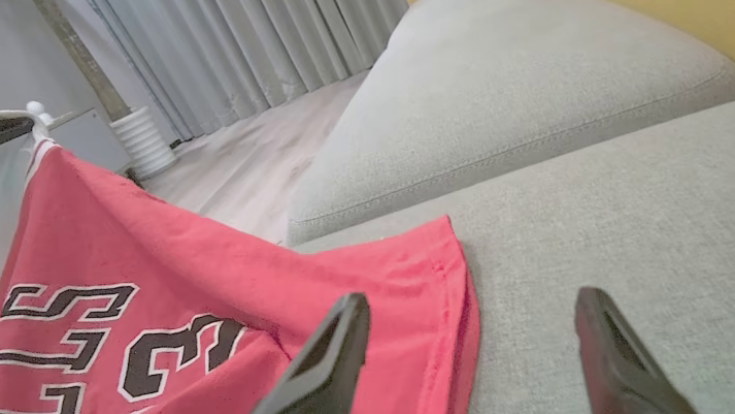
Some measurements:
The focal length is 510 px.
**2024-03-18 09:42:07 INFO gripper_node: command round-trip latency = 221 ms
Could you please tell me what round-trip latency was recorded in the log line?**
The recorded round-trip latency was 221 ms.

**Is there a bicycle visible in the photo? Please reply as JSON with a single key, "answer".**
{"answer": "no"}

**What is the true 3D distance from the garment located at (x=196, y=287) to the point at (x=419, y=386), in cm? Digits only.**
16.2

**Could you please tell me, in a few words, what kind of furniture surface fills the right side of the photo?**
A grey fabric sofa

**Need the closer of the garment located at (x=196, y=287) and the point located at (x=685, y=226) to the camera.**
point located at (x=685, y=226)

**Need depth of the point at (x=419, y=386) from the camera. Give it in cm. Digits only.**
20.1

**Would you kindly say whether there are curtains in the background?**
Yes, there are curtains hanging in the background.

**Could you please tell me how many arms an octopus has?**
An octopus has eight arms.

